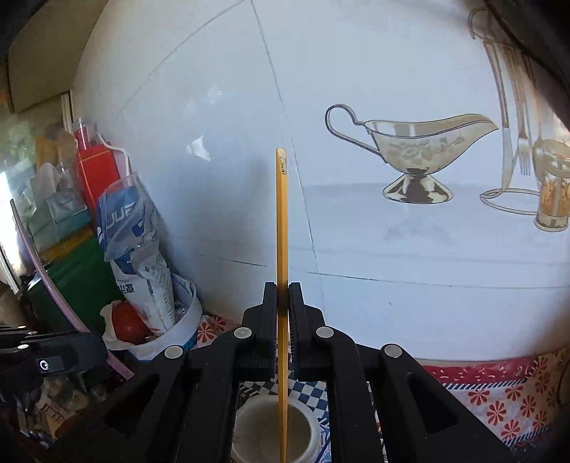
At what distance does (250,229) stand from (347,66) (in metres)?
0.193

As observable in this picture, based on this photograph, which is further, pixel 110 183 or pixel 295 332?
pixel 110 183

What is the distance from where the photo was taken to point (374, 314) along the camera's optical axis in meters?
0.215

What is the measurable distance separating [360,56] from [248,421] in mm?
340

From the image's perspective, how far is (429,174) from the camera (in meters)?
0.127

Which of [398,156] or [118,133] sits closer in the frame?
[398,156]

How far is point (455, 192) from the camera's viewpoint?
12.1 centimetres

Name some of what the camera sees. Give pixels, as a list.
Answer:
- patterned cloth (499, 399)
- yellow chopstick (281, 214)
- white cup (249, 427)

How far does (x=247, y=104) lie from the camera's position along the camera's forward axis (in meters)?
0.173

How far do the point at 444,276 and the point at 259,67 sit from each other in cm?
24.4

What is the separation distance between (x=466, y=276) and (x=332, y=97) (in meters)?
0.188

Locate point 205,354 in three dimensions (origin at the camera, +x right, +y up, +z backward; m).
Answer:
(-0.026, -0.043, -0.067)

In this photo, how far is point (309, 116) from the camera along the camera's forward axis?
15.4cm

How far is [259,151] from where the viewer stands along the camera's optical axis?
193mm

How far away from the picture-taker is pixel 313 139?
0.162 m

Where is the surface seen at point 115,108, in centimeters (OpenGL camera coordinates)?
(-31.8, 24.6, -28.4)

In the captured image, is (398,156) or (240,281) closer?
(398,156)

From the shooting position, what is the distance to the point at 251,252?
0.880ft
